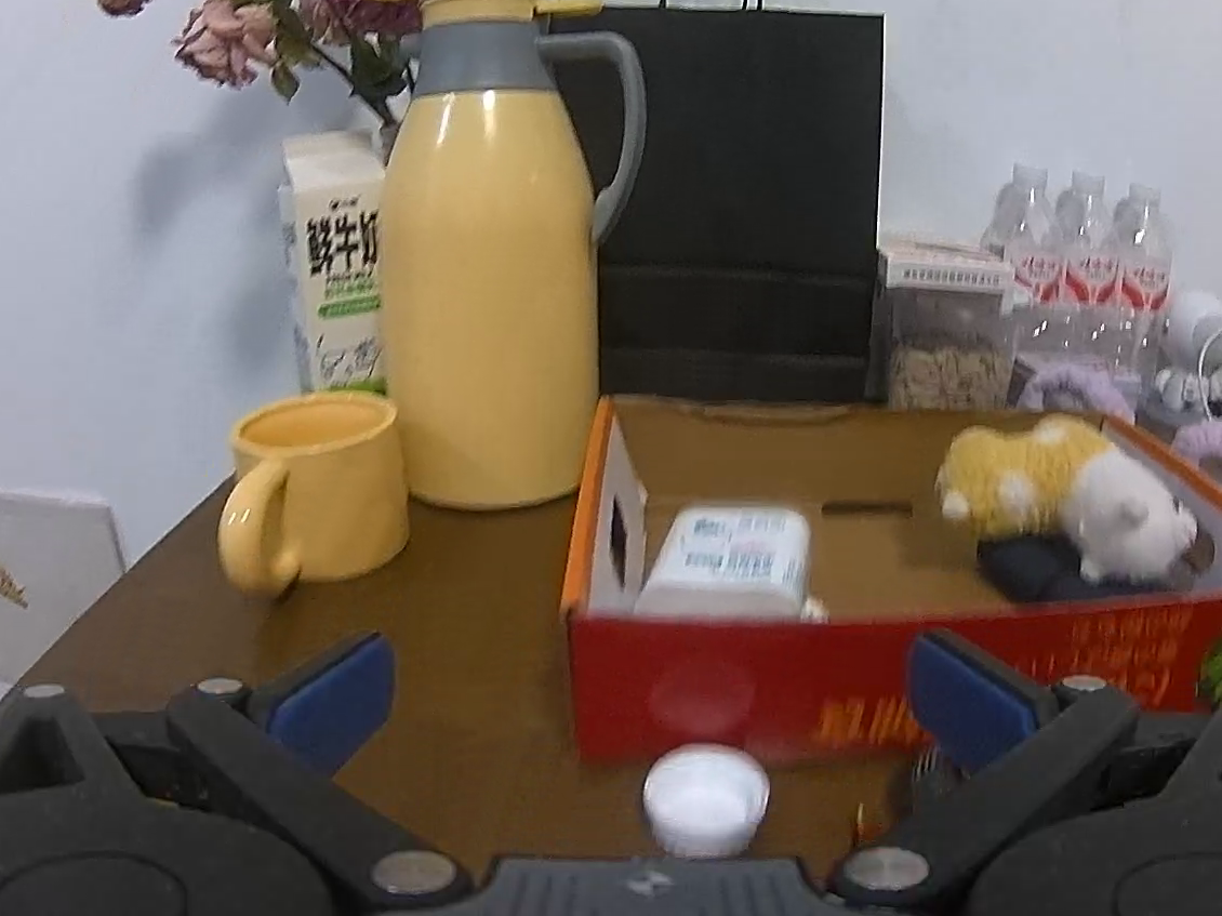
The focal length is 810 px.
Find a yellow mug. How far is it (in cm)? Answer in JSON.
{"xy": [318, 499], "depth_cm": 37.8}
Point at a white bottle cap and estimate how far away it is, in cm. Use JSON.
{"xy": [708, 796], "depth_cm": 24.5}
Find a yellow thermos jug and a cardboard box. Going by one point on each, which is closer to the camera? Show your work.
Yellow thermos jug: pixel (492, 225), depth ≈ 42.8 cm
Cardboard box: pixel (654, 685), depth ≈ 26.1 cm
Depths: 26.1 < 42.8
Closer to the camera: cardboard box
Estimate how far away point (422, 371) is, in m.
0.456
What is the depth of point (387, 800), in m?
0.257
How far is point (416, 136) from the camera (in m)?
0.424
